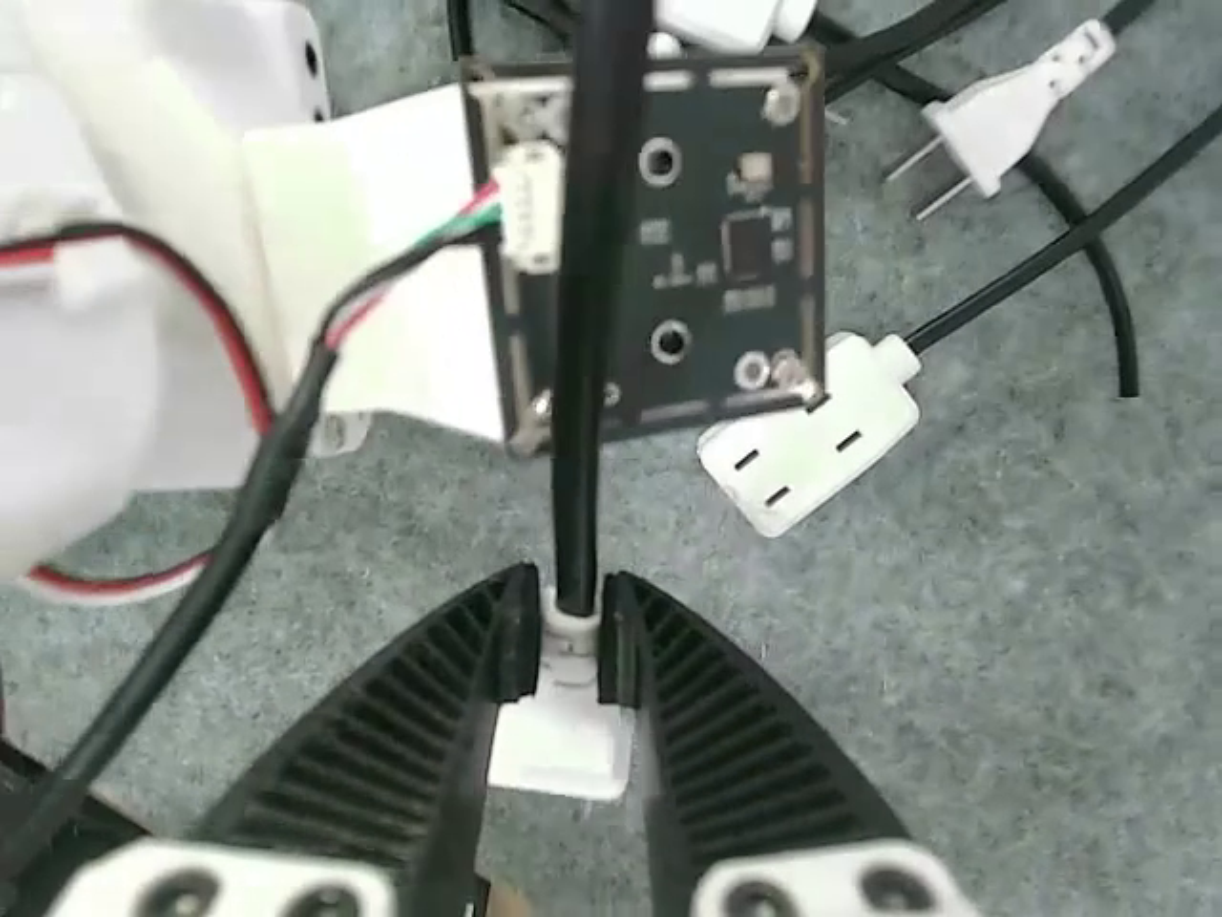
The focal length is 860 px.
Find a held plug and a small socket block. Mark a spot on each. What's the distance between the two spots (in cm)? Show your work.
Held plug: pixel (554, 746), depth ≈ 13.1 cm
Small socket block: pixel (812, 451), depth ≈ 20.9 cm
Difference across the image ≈ 7.2 cm
Depth difference = 20.9 − 13.1 = 7.8 cm
Straight-line distance = √(difference across the image² + depth difference²) = √(7.2² + 7.8²) = 10.6 cm
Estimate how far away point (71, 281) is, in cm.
8.7
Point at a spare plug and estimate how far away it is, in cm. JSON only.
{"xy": [997, 121], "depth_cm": 19.4}
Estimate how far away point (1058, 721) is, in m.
0.256
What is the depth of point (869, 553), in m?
0.239
